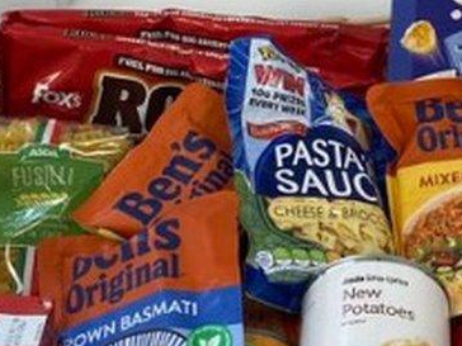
Prompt: Guess how far the red fox's biscuit packet at (97, 75) is from the lens. (Unit: m) Tell me briefly.
Response: The red fox's biscuit packet at (97, 75) sits about 1.23m away.

Prompt: How long would a straight line from the red fox's biscuit packet at (97, 75) to the blue pasta sauce packet at (300, 171) be, in m? Tell me briefly.
Response: Roughly 0.17m in a straight line.

Prompt: 0.5m — is the blue pasta sauce packet at (300, 171) closer than that to the camera?
Response: no

Prompt: Give me the depth of the green pasta bag at (17, 197). (Unit: m) Tell me briefly.
Response: It's about 1.16m away.

Prompt: So how far away from us is the spot at pixel (126, 203) in this picture, in m? Tell me briefly.
Response: Around 1.15m.

Prompt: I need the actual distance from the green pasta bag at (17, 197) to the spot at pixel (199, 245), not the on-screen one. (Unit: m) Tell me briefly.
Response: 0.13m

